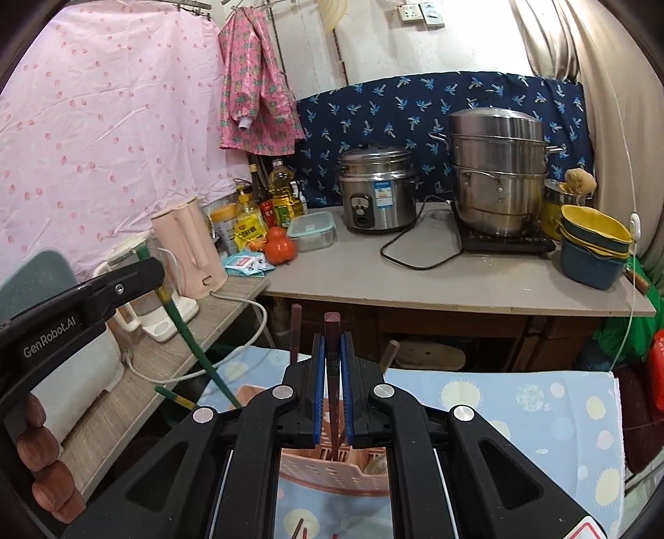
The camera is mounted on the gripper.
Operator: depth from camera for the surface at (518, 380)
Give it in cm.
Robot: About 30.4 cm
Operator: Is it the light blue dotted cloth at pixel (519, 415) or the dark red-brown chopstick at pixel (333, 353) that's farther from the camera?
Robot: The light blue dotted cloth
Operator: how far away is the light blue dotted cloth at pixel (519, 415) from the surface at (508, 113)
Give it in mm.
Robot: About 589 mm
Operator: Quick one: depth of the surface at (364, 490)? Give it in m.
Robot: About 0.221 m
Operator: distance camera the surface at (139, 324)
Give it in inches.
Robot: About 18.4 in
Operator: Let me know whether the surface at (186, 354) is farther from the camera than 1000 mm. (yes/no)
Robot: No
